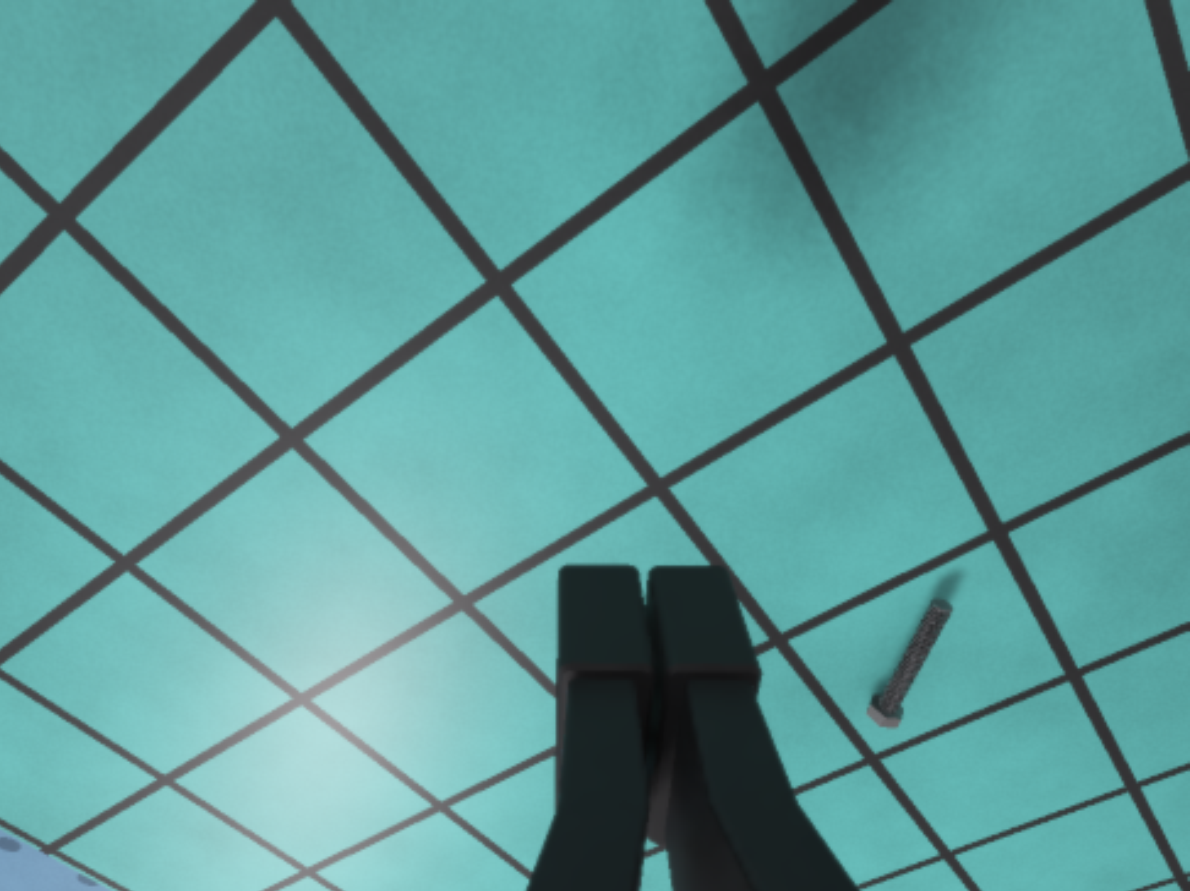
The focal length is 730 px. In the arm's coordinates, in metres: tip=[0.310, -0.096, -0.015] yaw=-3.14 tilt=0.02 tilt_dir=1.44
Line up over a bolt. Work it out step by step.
Bolt: pixel (909, 664)
Going straight down, the gripper lands at: (614, 470)
Error right in the picture ≈ 0.059 m
Error up in the picture ≈ -0.041 m
Picture right, in the arm's axes = (cos(yaw), sin(yaw)) = (cos(-3.14), sin(-3.14)) = (-1.000, -0.002)
Picture up, in the arm's axes = (-sin(yaw), cos(yaw)) = (0.002, -1.000)
Move = error right * picture right + error up * picture up = 0.059 * (-1.000, -0.002) + (-0.041) * (0.002, -1.000) = (-0.059, 0.041) m
New position = tip + move = (0.310, -0.096) + (-0.059, 0.041) = (0.251, -0.055) m
Distance to move = sqrt((-0.059)^2 + 0.041^2) = 0.072 m
Lined up already (within 0.02 m)? 0.072 >= 0.02, so no
